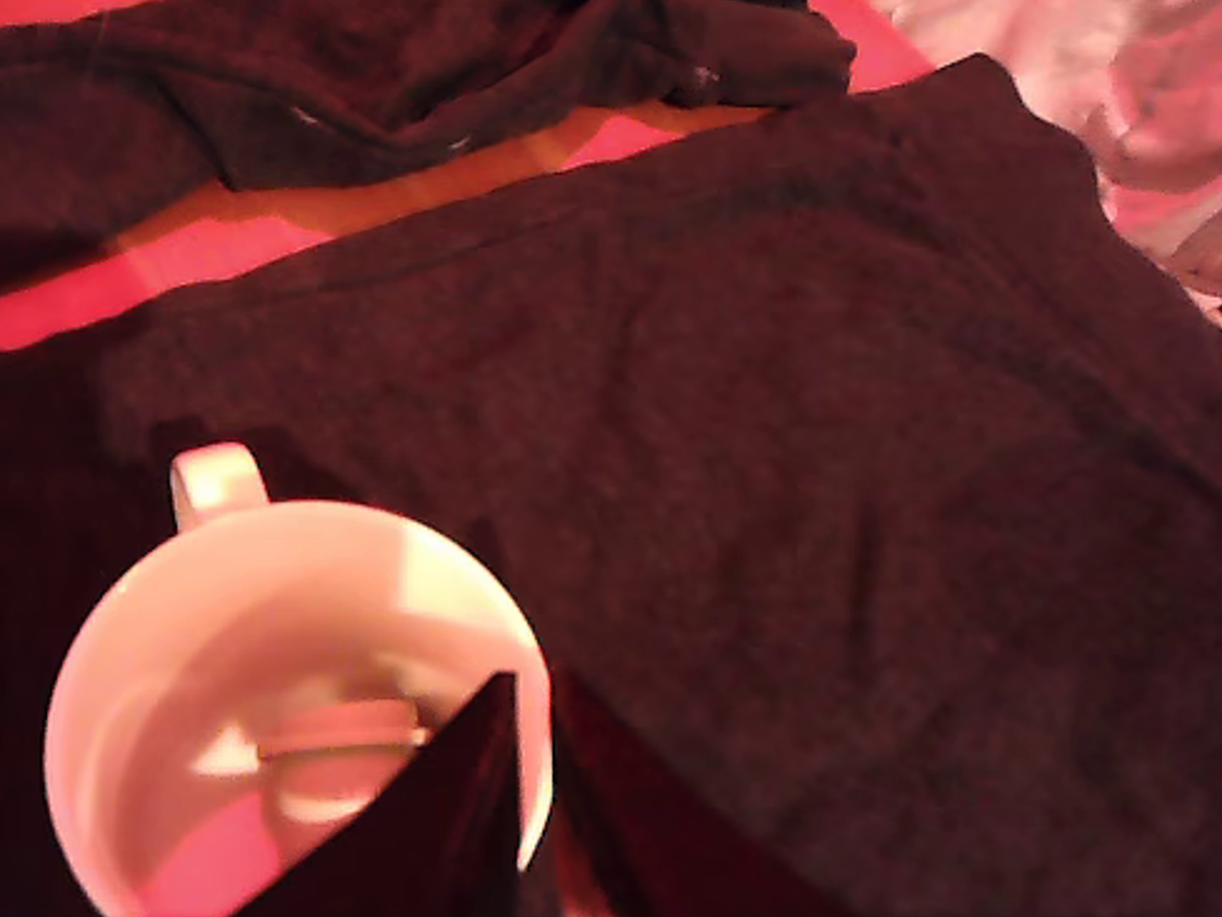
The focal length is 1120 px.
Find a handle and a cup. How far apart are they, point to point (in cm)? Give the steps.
Handle: pixel (213, 478), depth ~ 21.2 cm
Cup: pixel (253, 683), depth ~ 23.1 cm
Gap across the image ~ 4.3 cm
Depth gap = 23.1 - 21.2 = 1.9 cm
Straight-line distance = sqrt(gap across the image**2 + depth gap**2) = sqrt(4.3**2 + 1.9**2) = 4.7 cm
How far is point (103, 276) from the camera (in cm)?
31.1
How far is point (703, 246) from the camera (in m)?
0.354
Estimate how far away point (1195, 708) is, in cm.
30.4
